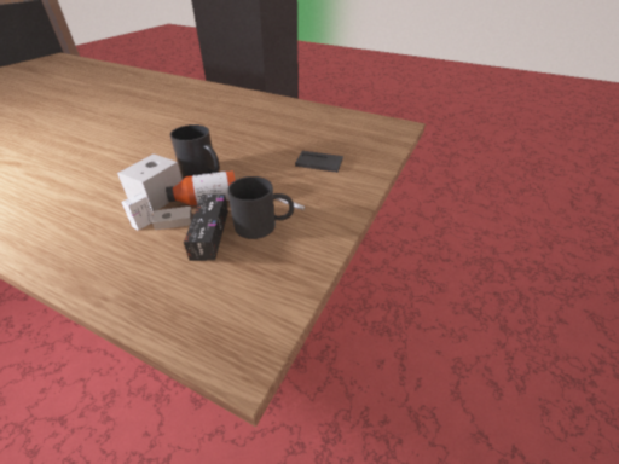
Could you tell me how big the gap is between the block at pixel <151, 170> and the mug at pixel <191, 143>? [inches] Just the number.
1.0
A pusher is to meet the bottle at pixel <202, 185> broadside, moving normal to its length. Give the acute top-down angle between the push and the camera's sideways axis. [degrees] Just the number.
73
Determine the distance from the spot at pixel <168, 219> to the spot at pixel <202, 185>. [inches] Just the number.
3.5
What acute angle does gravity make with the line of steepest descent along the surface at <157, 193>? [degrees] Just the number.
0
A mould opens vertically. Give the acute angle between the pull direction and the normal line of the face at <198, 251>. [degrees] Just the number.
90
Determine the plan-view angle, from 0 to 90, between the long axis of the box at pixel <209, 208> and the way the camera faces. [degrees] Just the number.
1
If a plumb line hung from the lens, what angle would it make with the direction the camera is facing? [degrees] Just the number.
49
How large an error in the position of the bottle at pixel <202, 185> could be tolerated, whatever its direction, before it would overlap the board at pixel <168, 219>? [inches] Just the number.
0.3
